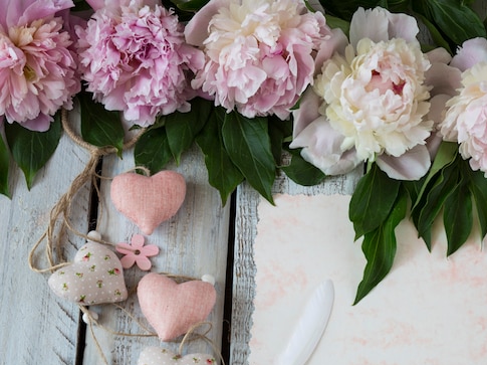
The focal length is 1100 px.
Prompt: How far apart, point to point, are the pink fabric heart at x=174, y=304 and the floral patterned fabric heart at x=90, y=277 in millimeters? Digits only.
Response: 63

Prompt: How far from the camera would you say the pink fabric heart at x=174, y=304 is in millimeters? Digits only.
Response: 781

Prompt: How far into the scene is the green leaf at x=381, y=249, counting from the camera in millimeters? Digits only.
Response: 820

Prompt: Straight-line distance, the pink peony flower at x=375, y=101 to the green leaf at x=381, y=249 in millimeters? Digits only.
Response: 115

Prompt: From the camera, how far is the floral patterned fabric heart at x=90, y=277 in millimeters? Digits only.
Response: 786

Prompt: Say the depth of the pink peony flower at x=375, y=101. (in millimeters) Digits only.
Response: 775

Prompt: I want to know how far pixel x=79, y=98 is from the camera. (in millimeters) Digits only.
Response: 842

